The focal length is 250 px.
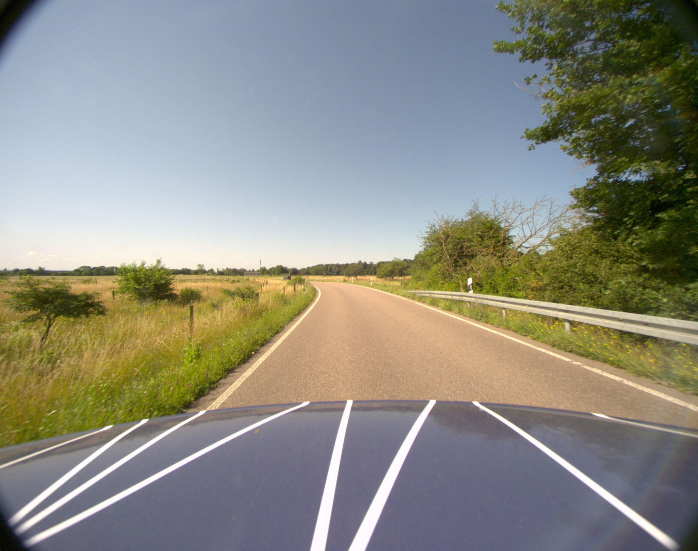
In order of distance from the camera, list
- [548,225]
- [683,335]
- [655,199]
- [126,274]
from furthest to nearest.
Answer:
[126,274]
[548,225]
[655,199]
[683,335]

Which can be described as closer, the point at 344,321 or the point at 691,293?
the point at 691,293

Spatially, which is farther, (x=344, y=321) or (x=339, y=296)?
(x=339, y=296)

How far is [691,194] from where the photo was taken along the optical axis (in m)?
5.00

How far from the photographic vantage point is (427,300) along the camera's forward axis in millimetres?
12525

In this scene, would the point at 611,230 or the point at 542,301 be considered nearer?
the point at 611,230

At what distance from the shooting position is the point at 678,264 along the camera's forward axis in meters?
4.87

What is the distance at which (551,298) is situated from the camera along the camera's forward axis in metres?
7.90

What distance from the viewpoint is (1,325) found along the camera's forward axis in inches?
349

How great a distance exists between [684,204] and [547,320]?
4.22 meters

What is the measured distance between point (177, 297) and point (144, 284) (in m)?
2.28

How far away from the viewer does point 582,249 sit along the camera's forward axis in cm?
769

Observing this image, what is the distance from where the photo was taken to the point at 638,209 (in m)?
5.46

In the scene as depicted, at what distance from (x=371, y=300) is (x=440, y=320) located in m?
7.51

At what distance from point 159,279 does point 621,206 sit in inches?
939

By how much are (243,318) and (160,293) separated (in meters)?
12.8

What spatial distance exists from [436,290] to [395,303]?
489 cm

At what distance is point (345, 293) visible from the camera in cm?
2109

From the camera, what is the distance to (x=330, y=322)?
8656 millimetres

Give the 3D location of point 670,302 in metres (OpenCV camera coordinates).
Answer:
(6.35, 0.47, 4.86)

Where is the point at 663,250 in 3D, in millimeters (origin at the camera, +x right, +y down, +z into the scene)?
(6335, -556, 4967)

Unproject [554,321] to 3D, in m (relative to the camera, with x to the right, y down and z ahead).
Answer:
(4.37, 0.92, 5.24)

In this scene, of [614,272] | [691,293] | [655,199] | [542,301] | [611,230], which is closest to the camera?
[691,293]
